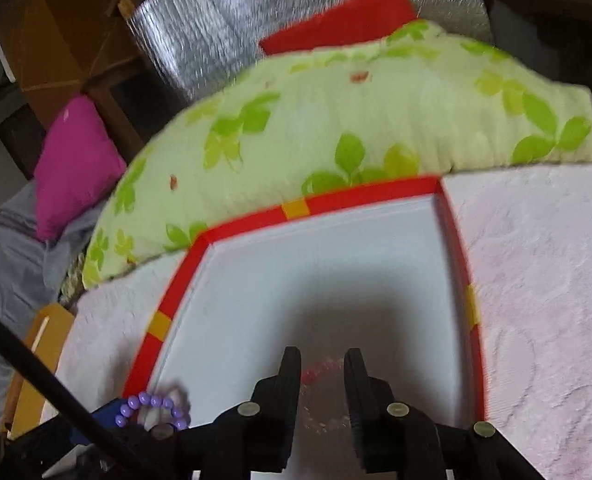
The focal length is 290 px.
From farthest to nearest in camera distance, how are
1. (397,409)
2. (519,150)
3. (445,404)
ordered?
(519,150), (445,404), (397,409)

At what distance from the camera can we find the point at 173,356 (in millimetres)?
236

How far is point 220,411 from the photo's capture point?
0.568 feet

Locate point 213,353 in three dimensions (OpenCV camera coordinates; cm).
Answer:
(-7.0, 9.2, 21.6)

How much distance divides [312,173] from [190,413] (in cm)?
24.2

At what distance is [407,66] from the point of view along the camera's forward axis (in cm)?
23.6

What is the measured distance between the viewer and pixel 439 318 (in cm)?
15.5

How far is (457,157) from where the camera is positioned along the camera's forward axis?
9.17 inches

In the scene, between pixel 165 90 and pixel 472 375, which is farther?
pixel 165 90

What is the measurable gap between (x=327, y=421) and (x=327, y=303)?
0.279 feet

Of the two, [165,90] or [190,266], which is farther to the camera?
[165,90]

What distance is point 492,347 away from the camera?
130mm

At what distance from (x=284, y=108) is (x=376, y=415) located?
0.979 ft

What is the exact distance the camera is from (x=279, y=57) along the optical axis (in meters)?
0.461

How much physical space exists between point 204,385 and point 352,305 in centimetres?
13.3

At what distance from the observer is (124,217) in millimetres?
392

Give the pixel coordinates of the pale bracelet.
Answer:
(324,395)

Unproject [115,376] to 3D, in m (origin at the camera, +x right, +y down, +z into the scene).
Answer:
(-0.223, 0.152, 0.263)
